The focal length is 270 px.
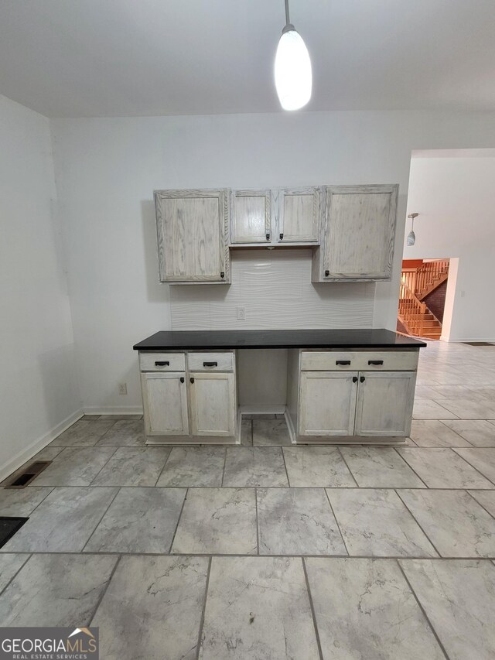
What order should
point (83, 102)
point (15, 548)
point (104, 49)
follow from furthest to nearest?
1. point (83, 102)
2. point (104, 49)
3. point (15, 548)

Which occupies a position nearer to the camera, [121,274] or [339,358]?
[339,358]

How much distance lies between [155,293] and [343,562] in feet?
7.98

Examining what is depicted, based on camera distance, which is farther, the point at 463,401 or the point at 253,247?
the point at 463,401

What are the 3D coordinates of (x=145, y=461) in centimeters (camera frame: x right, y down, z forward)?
(-80, 102, 211)

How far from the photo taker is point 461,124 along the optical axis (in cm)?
240

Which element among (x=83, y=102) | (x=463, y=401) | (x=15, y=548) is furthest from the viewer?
(x=463, y=401)

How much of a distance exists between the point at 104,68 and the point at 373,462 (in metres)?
3.42

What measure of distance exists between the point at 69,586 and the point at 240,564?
788 mm

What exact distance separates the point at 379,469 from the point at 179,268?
2205 mm

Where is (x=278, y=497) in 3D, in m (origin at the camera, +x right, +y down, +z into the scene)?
(0.20, 1.07, 1.73)

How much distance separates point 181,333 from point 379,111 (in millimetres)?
2667

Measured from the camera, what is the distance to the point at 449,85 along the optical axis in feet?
6.68

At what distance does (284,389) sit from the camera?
2844mm

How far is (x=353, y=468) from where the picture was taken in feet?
6.56

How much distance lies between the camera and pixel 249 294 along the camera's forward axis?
8.64 ft

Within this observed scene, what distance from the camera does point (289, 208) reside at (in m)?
2.19

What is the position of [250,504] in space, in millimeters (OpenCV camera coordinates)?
(22, 1082, 1680)

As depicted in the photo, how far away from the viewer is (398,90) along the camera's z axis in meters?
2.09

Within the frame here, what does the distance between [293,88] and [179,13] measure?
86 centimetres

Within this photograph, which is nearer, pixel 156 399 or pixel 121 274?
pixel 156 399

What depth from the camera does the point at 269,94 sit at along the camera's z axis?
2.13m

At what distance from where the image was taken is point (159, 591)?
1211mm
